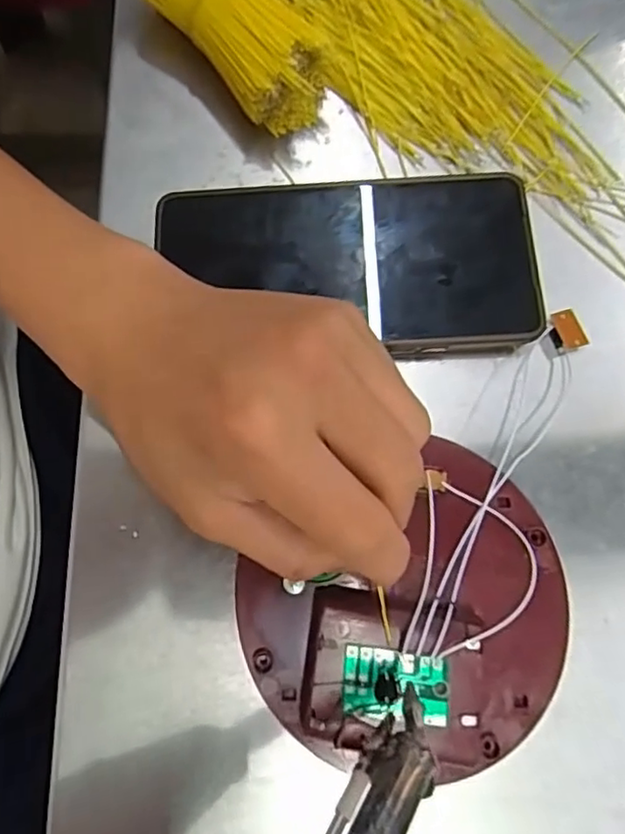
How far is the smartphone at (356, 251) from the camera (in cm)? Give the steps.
Edge pixels: (156, 251), (531, 231)
Actual size parallel to the image plane ≈ 16.1 cm
Apparent size = √((531 - 156)² + (251 - 231)²) = 376 px
Focal length ≈ 610 px
Distance = focal length × actual size / apparent size = 610 × 16.1 / 376 = 26.1 cm
